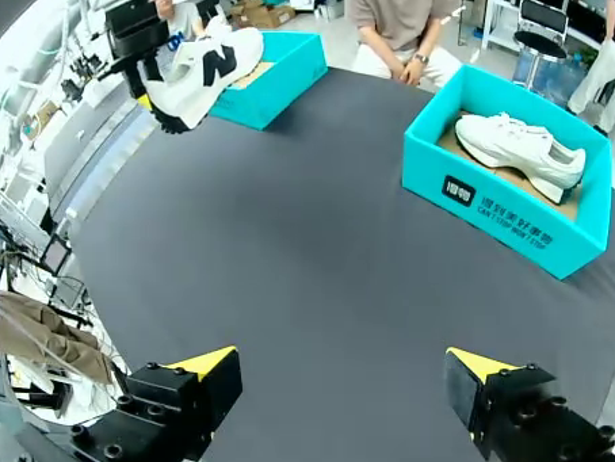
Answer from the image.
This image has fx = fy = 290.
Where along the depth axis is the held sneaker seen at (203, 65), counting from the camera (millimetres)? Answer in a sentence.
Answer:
The held sneaker seen at (203, 65) appears at a camera distance of 403 millimetres.
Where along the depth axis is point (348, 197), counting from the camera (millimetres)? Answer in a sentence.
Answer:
Point (348, 197) appears at a camera distance of 546 millimetres.
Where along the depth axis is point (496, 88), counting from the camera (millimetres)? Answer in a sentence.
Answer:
Point (496, 88) appears at a camera distance of 463 millimetres.
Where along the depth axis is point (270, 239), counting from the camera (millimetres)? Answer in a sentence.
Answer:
Point (270, 239) appears at a camera distance of 547 millimetres.
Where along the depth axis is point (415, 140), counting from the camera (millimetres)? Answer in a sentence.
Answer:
Point (415, 140) appears at a camera distance of 403 millimetres.
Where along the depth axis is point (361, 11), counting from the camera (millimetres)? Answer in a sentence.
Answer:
Point (361, 11) appears at a camera distance of 1014 millimetres.
